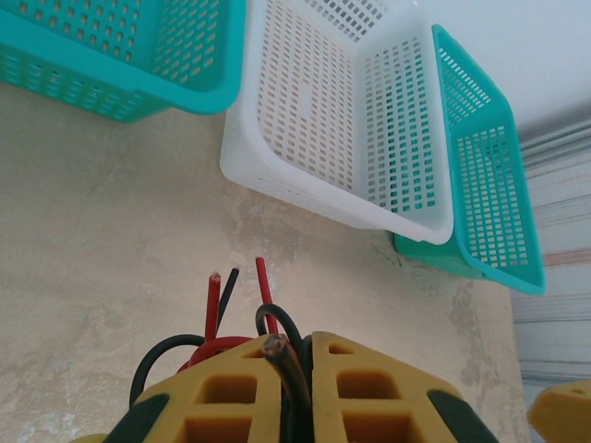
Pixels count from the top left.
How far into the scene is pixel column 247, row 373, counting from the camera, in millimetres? 72mm
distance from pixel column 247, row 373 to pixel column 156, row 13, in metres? 0.351m
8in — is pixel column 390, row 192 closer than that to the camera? nope
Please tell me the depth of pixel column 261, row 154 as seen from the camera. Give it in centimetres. 23.0cm
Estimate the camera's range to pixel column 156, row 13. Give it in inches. 12.7in
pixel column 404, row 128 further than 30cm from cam yep
